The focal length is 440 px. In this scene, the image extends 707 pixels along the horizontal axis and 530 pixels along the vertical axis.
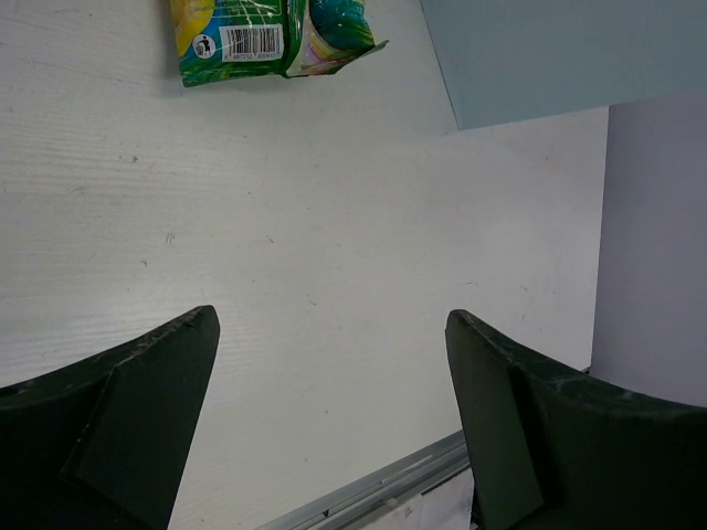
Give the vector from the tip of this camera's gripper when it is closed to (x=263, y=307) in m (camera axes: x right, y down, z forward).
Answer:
(-0.049, 0.009, 0.138)

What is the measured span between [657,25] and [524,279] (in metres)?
0.30

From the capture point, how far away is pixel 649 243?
0.66 m

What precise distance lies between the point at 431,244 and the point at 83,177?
277mm

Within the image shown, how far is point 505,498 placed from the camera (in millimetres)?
94

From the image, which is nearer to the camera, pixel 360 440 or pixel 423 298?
pixel 360 440

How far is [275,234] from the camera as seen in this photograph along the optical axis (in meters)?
0.29

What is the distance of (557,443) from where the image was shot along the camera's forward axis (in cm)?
7.0

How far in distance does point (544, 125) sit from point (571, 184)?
0.11 metres

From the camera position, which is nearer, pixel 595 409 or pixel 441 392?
pixel 595 409

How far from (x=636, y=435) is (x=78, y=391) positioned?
0.09 m

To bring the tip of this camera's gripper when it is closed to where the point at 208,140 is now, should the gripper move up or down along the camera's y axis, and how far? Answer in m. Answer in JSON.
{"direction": "up", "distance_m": 0.092}

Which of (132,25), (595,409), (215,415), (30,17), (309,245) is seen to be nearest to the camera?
(595,409)

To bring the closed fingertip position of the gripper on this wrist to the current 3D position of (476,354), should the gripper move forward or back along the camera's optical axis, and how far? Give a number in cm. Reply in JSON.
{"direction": "back", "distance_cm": 3.5}

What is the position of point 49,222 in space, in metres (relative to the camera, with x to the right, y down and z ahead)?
(-0.142, -0.022, 0.206)

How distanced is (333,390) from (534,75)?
28.9 centimetres

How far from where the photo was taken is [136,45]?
22.4cm

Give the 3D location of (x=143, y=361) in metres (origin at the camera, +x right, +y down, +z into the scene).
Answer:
(-0.045, 0.021, 0.097)

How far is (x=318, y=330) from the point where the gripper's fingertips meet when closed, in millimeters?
173

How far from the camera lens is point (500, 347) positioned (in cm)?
10.4

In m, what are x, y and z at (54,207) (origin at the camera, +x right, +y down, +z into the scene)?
(-0.140, -0.030, 0.207)

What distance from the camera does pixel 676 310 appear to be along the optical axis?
2.106ft

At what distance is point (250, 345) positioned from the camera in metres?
0.28

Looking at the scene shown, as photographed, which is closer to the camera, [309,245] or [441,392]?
[309,245]

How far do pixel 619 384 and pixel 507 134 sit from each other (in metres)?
0.50

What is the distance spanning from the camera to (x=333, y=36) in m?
0.26

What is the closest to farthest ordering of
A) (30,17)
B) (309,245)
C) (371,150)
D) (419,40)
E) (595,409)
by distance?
(595,409) → (30,17) → (309,245) → (371,150) → (419,40)
